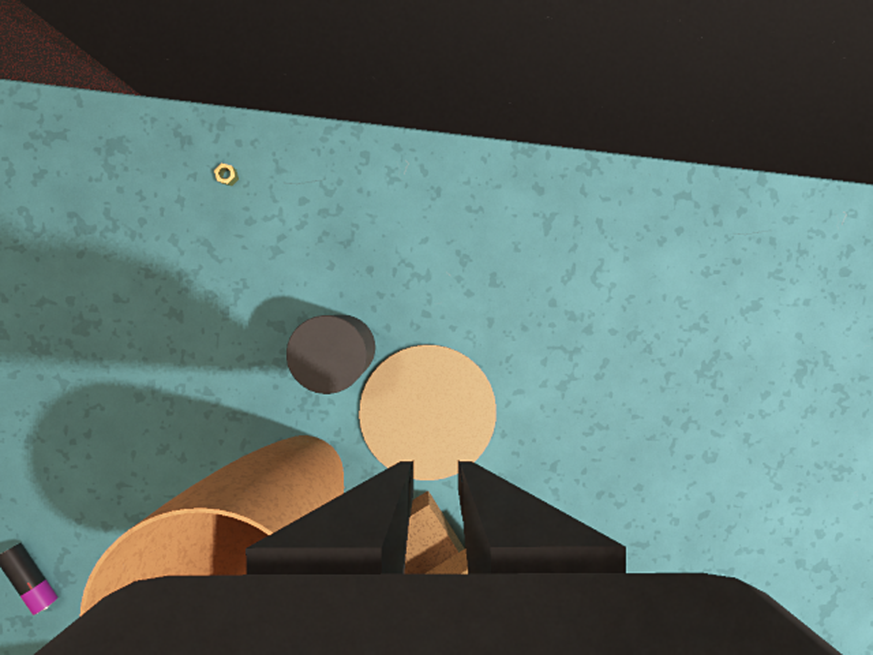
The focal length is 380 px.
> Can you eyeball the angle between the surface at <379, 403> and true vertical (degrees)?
90°
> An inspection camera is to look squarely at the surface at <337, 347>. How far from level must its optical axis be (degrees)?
90°
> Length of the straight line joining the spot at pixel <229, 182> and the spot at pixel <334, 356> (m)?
0.154m
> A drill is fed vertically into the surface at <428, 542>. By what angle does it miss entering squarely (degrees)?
0°
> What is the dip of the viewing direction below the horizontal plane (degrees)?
86°
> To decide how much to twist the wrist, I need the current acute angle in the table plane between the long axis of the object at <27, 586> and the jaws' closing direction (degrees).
60°
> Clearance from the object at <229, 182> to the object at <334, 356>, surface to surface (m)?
0.118m
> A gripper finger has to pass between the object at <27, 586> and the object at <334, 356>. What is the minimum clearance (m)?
0.250m
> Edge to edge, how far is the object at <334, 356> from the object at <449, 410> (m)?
0.005m
